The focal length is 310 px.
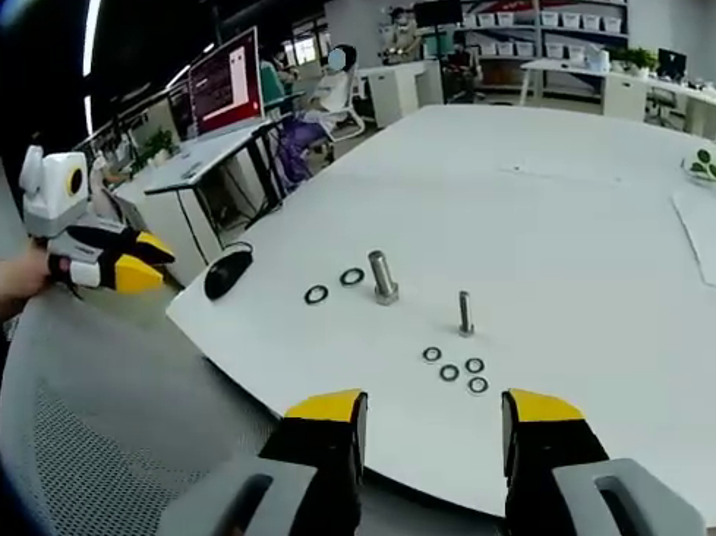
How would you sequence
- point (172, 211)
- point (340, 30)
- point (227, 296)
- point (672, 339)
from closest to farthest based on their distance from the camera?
point (672, 339) < point (227, 296) < point (172, 211) < point (340, 30)

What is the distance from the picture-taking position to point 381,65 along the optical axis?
15.184 feet

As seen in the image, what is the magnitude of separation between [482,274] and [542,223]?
0.483 feet

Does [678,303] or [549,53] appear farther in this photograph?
[549,53]

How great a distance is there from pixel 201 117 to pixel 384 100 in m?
3.21

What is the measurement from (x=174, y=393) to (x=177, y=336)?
11.6 centimetres

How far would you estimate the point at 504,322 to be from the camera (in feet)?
0.99

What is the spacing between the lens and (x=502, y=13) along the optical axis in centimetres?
351.5

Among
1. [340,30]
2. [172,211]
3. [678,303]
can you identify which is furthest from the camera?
[340,30]

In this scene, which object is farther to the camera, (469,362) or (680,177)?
(680,177)

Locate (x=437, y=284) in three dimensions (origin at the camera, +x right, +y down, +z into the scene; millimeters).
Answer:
(98, 21, 376)

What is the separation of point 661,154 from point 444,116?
725 millimetres

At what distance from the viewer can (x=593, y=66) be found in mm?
1867

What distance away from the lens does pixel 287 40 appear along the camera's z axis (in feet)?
14.44

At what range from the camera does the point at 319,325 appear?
1.253 ft

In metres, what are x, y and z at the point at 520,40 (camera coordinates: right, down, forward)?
(2.514, -3.897, 3.633)

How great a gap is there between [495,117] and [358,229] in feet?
2.24

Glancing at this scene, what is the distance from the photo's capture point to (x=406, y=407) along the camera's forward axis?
0.27 metres

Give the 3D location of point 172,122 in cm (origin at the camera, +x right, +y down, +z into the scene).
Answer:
(-271.8, -192.9, 340.7)

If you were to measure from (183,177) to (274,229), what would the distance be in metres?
0.24

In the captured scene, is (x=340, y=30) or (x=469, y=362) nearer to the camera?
(x=469, y=362)

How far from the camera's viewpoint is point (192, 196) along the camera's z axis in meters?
1.96

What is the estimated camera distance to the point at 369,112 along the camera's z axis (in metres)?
3.76
